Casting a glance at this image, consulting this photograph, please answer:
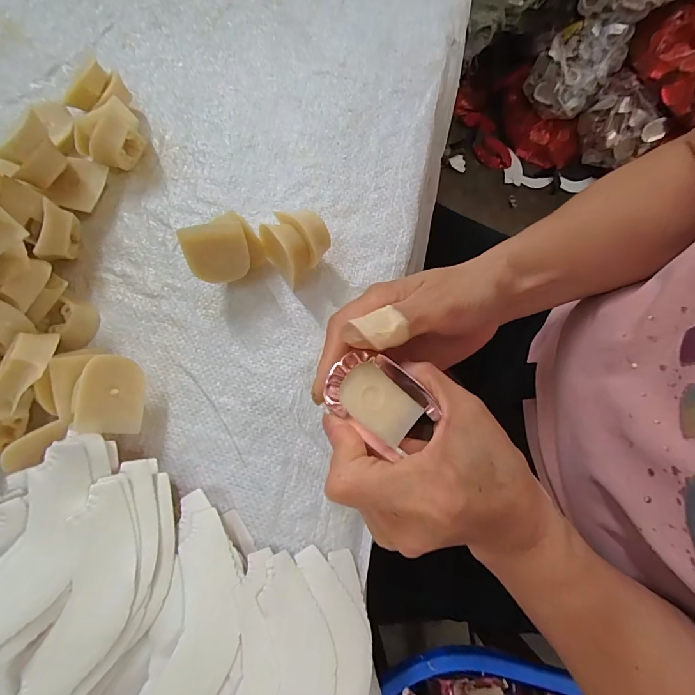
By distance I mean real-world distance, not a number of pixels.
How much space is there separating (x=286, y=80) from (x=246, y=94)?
3.6 cm

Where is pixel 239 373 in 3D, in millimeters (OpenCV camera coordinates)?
(-76, 18, 266)

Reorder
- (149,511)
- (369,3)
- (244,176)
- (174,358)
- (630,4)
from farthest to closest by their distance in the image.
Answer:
1. (630,4)
2. (369,3)
3. (244,176)
4. (174,358)
5. (149,511)

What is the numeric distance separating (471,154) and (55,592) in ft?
4.119

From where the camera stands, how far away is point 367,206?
0.962 feet

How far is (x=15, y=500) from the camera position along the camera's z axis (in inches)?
8.16

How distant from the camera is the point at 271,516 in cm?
24.2

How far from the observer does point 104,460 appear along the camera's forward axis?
21.5 centimetres

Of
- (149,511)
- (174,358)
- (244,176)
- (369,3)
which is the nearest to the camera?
(149,511)

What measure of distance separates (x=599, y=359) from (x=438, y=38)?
0.300 m

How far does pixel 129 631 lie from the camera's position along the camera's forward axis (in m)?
0.205

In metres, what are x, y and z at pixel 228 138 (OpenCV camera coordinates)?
(-0.098, -0.172, 0.311)

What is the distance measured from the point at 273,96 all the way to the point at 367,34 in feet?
0.333

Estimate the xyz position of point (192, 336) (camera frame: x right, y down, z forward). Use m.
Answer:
(-0.112, -0.008, 0.273)

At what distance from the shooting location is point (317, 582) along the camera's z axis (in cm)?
22.7

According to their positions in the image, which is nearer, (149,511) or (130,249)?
(149,511)

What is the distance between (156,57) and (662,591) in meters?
0.545

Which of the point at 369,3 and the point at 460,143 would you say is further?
the point at 460,143

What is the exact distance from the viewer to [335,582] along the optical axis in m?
0.229

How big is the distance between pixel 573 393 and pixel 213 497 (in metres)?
0.255

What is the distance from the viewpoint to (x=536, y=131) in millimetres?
1053

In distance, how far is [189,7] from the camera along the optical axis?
343 mm

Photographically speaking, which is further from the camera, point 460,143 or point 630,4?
point 460,143
